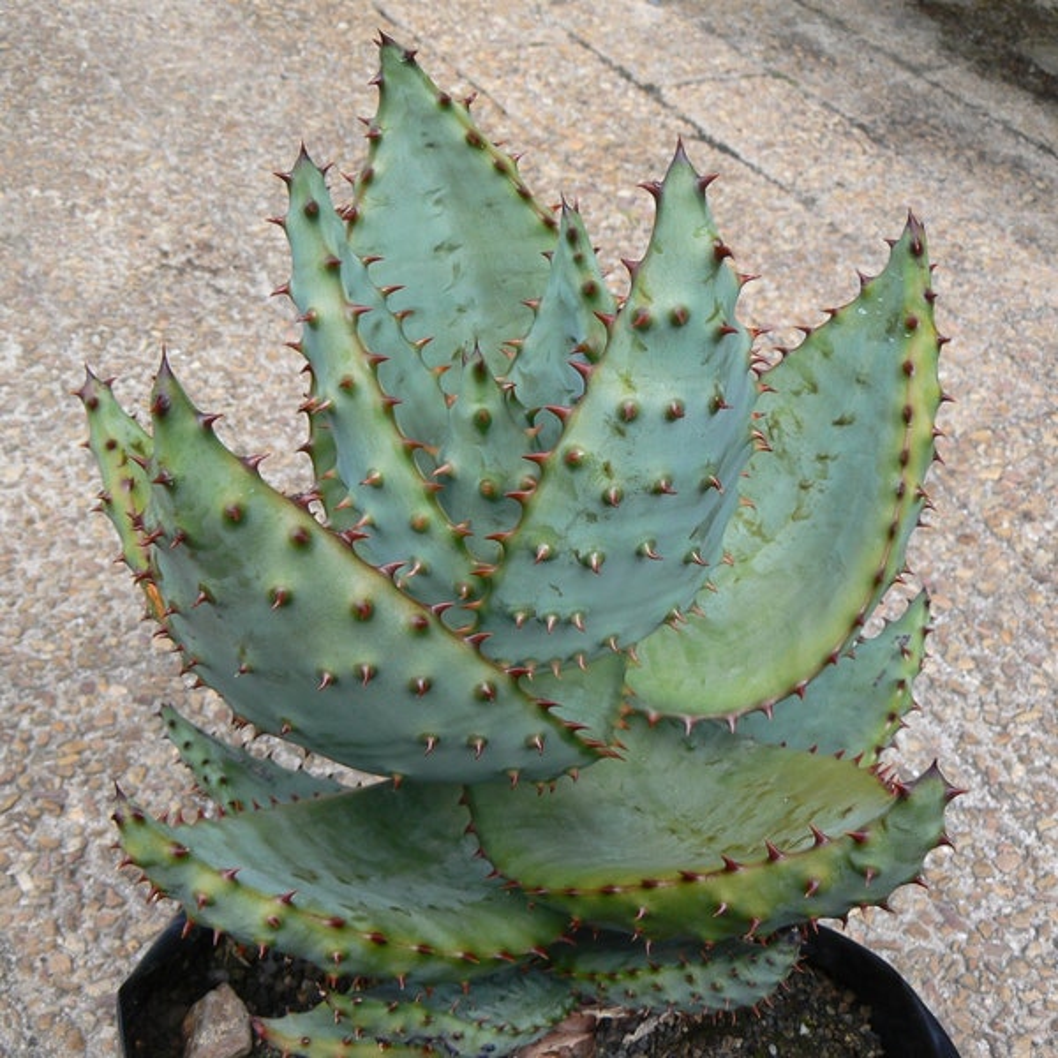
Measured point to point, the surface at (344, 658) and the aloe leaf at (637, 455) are 8.5 centimeters apart.
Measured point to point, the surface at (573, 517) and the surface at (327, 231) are 9.8 centimeters apart.
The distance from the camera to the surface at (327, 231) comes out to 51.9 centimeters.
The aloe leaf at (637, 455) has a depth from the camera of 49.3 centimeters.
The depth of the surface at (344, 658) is 48.2 centimeters.
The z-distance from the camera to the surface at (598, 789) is 56.1 centimeters.
